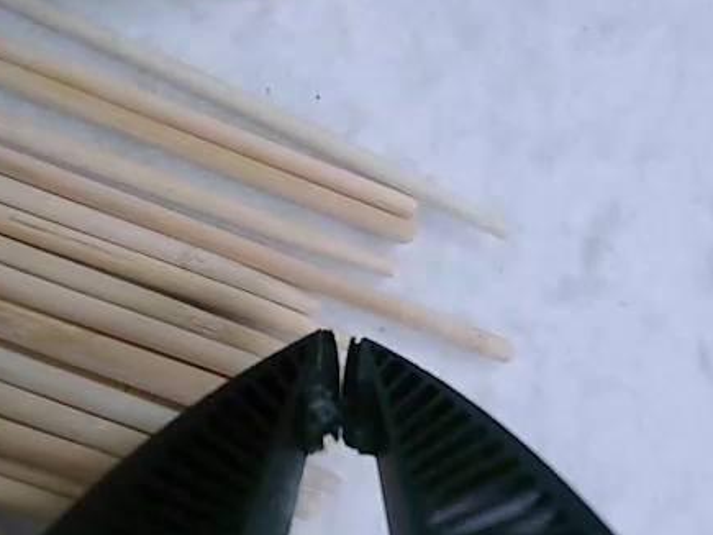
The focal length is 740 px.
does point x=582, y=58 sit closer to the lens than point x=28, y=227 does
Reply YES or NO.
NO
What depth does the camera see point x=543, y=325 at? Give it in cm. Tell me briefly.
I'd estimate 18.7 cm.
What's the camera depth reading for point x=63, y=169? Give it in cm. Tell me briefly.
Around 16.2 cm.
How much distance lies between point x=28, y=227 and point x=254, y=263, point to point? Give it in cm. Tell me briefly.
The distance is about 4.8 cm.
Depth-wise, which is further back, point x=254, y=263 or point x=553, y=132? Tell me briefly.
The farther one is point x=553, y=132.
